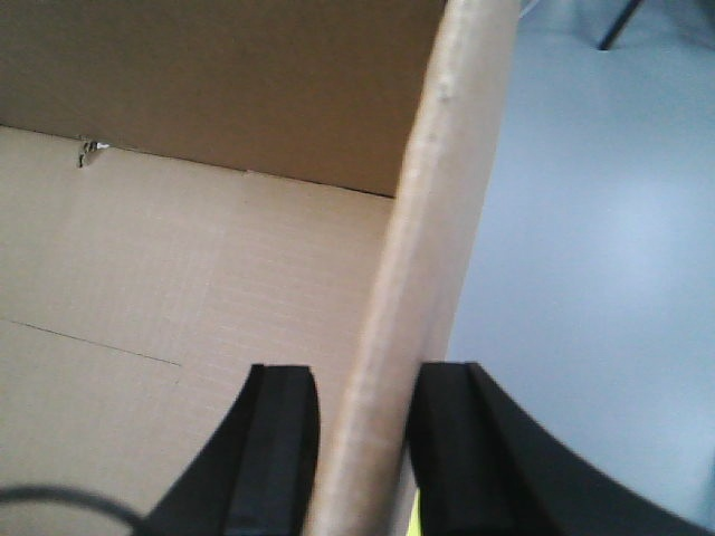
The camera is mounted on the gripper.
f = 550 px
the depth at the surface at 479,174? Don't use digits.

Nineteen centimetres.

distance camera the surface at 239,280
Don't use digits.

Thirty-three centimetres.

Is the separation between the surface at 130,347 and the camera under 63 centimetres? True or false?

True.

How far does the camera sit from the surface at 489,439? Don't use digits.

Nine centimetres.

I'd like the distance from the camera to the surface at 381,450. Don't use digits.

Nine centimetres.

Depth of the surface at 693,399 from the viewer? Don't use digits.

One hundred twenty-eight centimetres.

